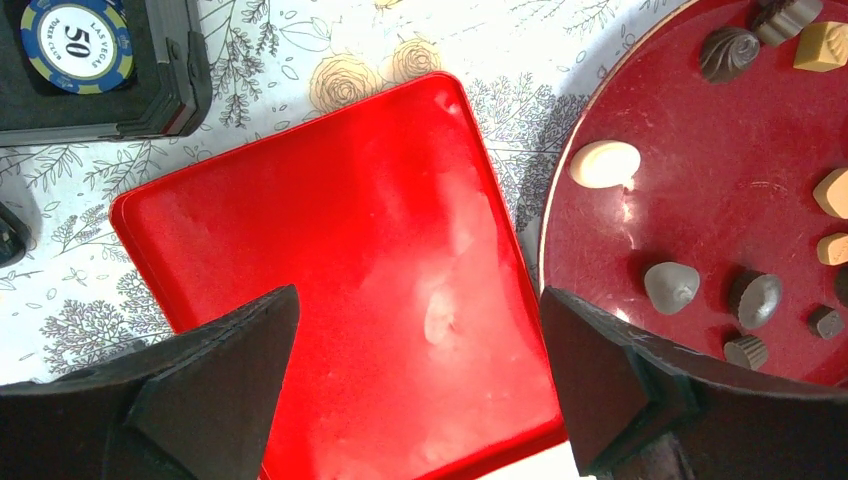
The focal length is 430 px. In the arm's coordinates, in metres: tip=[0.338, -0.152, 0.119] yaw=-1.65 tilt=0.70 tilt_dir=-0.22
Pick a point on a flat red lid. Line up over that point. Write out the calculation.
Flat red lid: pixel (340, 260)
Spot straight below the gripper: (400, 244)
Offset right in the picture ≈ -0.035 m
Offset up in the picture ≈ -0.009 m
Picture right, in the arm's axes = (cos(yaw), sin(yaw)) = (cos(-1.65), sin(-1.65)) = (-0.079, -0.997)
Picture up, in the arm's axes = (-sin(yaw), cos(yaw)) = (0.997, -0.079)
Move = offset right · picture right + offset up · picture up = -0.035 · (-0.079, -0.997) + (-0.009) · (0.997, -0.079) = (-0.006, 0.036) m
New position = tip + move = (0.338, -0.152) + (-0.006, 0.036) = (0.332, -0.116) m
Distance to move = √((-0.006)² + 0.036²) = 0.036 m
Lined up already (within 0.02 m)? 0.036 ≥ 0.02, so no
